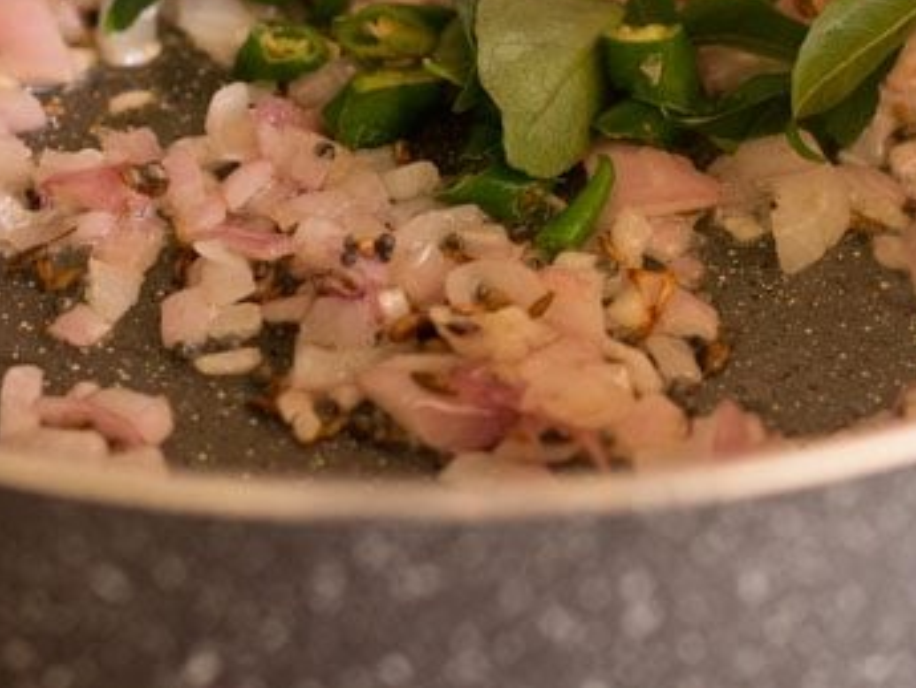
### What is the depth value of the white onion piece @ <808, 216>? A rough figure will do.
Approx. 36 centimeters

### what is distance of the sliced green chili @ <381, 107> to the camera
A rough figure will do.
Approx. 36 centimeters

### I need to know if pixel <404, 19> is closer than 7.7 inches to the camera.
No

